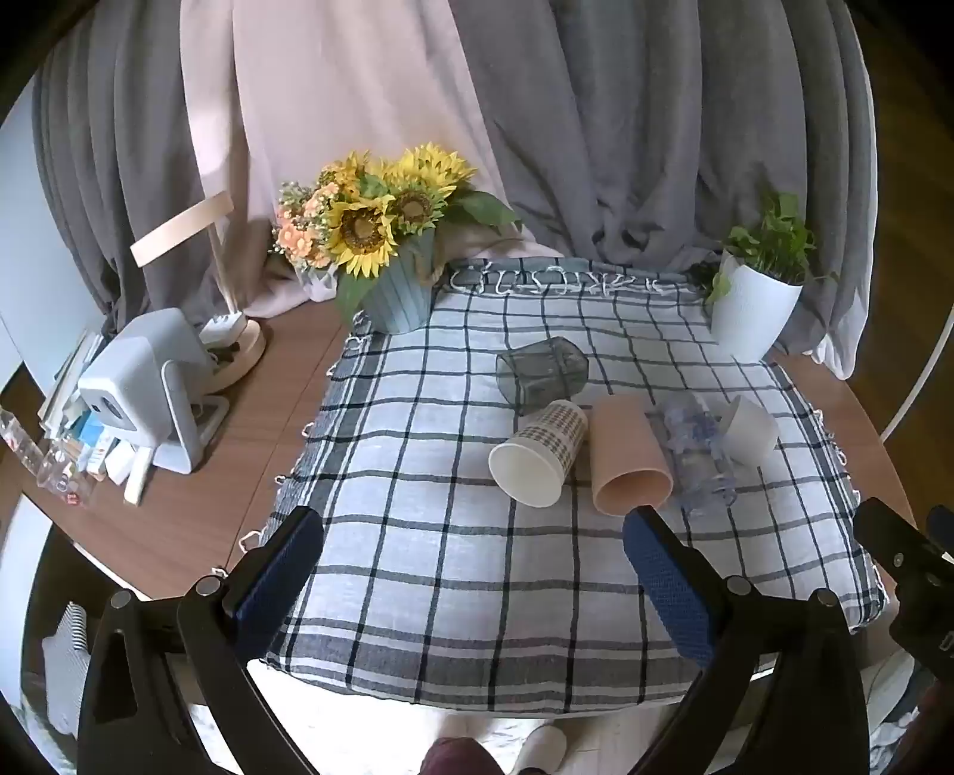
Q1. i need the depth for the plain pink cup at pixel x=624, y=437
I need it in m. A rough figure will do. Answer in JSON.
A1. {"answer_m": 0.31}

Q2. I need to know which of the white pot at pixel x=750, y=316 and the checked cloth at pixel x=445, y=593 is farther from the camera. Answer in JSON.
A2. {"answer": "white pot"}

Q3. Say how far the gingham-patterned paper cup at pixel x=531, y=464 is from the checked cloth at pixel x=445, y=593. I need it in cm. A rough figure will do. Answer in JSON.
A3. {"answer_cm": 13}

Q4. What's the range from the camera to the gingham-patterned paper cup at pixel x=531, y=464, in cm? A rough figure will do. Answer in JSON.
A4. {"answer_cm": 31}

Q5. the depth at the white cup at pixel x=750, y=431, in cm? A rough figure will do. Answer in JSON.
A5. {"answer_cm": 31}

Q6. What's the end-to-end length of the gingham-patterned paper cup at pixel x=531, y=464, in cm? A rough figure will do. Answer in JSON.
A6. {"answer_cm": 11}

